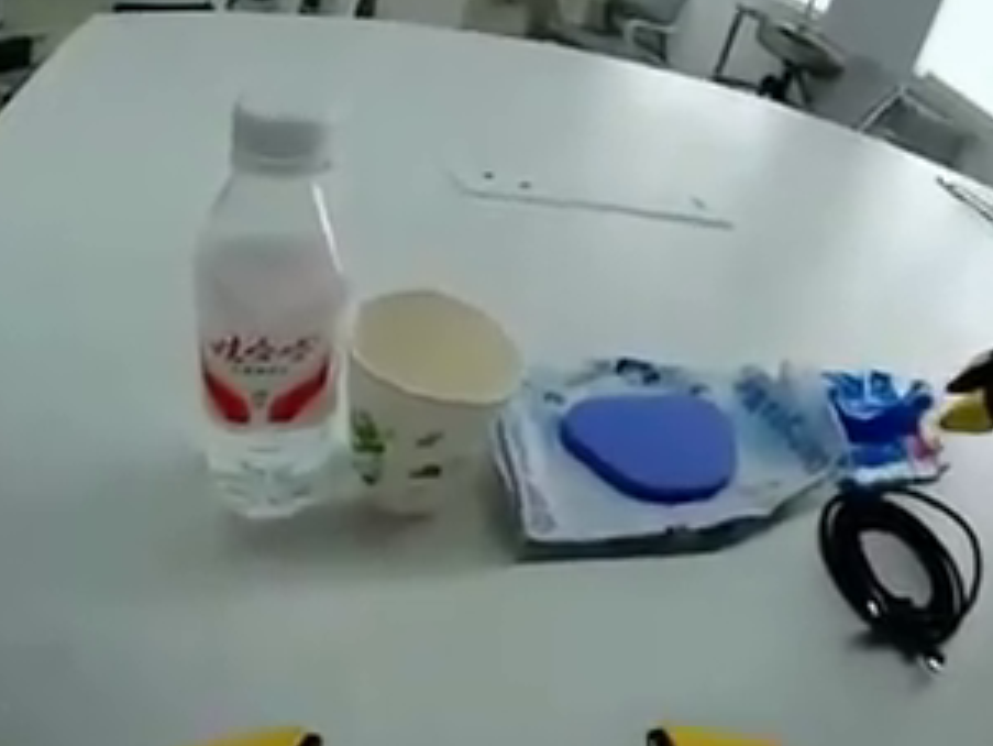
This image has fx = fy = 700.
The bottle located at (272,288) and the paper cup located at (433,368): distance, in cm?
10.7 cm.

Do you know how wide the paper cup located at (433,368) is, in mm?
60 mm.

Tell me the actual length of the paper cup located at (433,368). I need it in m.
0.096 m.

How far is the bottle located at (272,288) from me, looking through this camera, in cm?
21.2 cm.

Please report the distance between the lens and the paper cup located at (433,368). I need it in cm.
30.8 cm.

